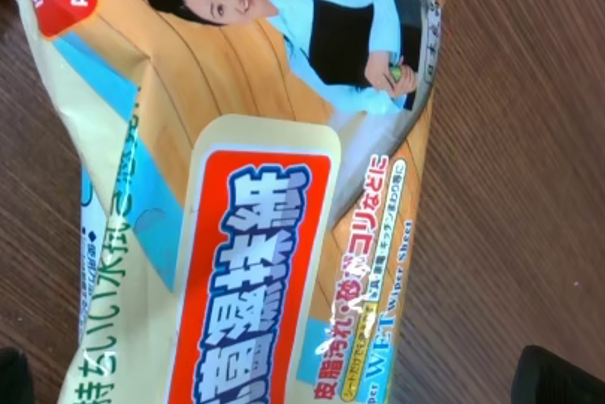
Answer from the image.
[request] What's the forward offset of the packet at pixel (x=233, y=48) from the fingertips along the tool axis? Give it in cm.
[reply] 3.4
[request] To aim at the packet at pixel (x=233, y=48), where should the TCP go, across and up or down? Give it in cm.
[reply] left 0.7, up 5.7
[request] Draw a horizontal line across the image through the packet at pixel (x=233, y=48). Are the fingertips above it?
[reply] no
